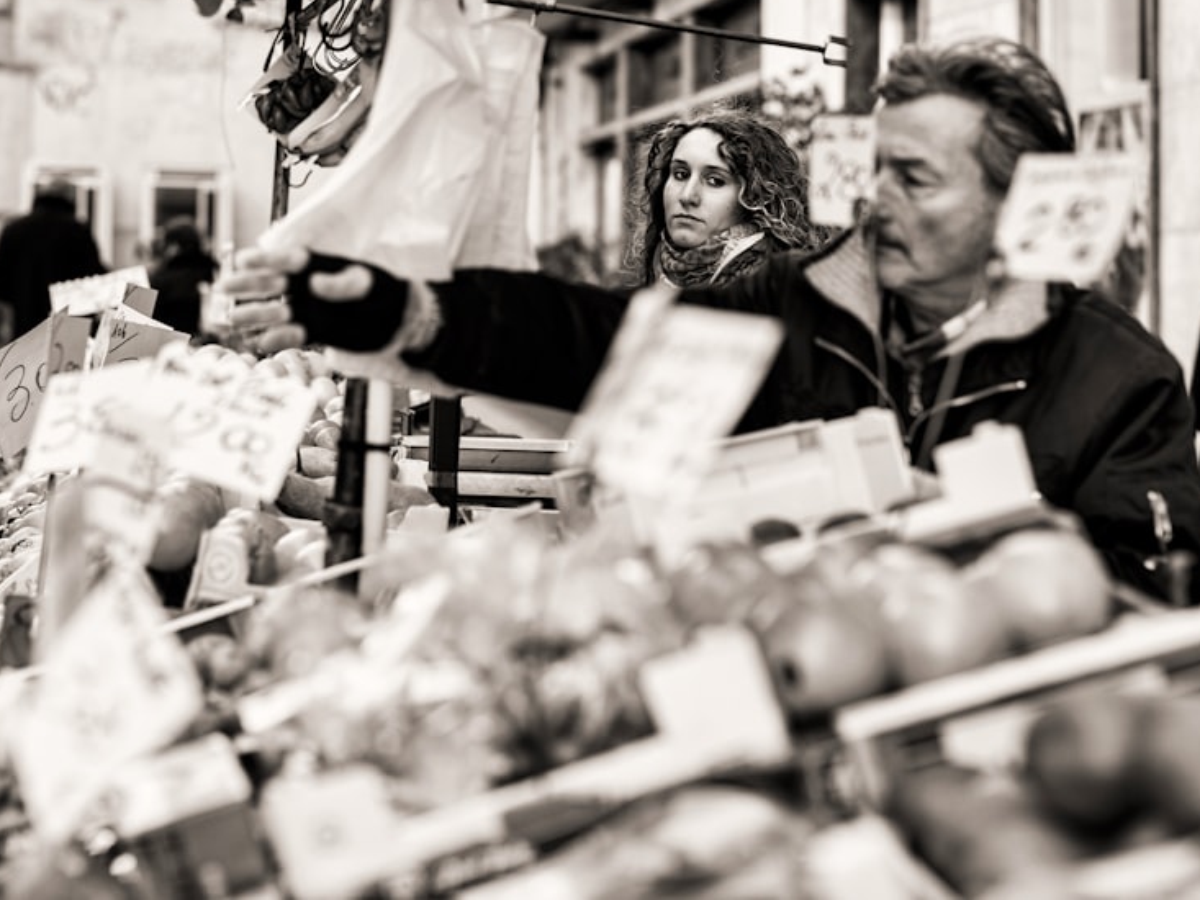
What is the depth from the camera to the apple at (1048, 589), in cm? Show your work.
Edges: (1008, 536), (1086, 635)
Physical span parallel to the image plane ≈ 11.4 cm
Span in the image = √((1086 − 1008)² + (635 − 536)²) = 126 px
Focal length ≈ 1640 px
Depth = focal length × physical span / span in the image = 1640 × 11.4 / 126 = 148.4 cm
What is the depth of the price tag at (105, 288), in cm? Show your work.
Edges: (50, 304), (148, 282)
Physical span parallel to the image plane ≈ 21.1 cm
Span in the image = √((148 − 50)² + (304 − 282)²) = 100 px
Depth = focal length × physical span / span in the image = 1640 × 21.1 / 100 = 346.0 cm
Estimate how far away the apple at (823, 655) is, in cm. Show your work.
Edges: (766, 663), (883, 625)
Physical span parallel to the image plane ≈ 10.4 cm
Span in the image = √((883 − 766)² + (663 − 625)²) = 123 px
Depth = focal length × physical span / span in the image = 1640 × 10.4 / 123 = 138.7 cm
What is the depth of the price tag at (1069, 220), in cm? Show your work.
Edges: (997, 219), (1131, 219)
Physical span parallel to the image plane ≈ 14.1 cm
Span in the image = 1131 − 997 = 134 px
Depth = focal length × physical span / span in the image = 1640 × 14.1 / 134 = 172.6 cm
